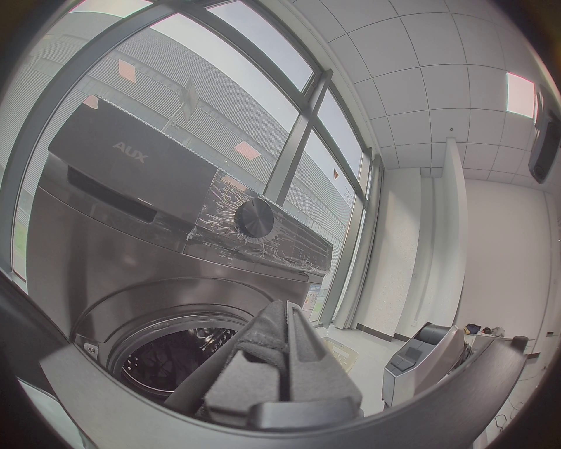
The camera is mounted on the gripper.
What's the distance to pixel [346, 316] from the camera position?
I'd say 1.8 metres.
depth from camera for pixel [320, 167]
About 1.5 metres from the camera.
depth of pixel [409, 305]
1.6 metres, roughly.
How far from the camera would you say pixel [217, 311] is?
It's roughly 0.2 metres from the lens.
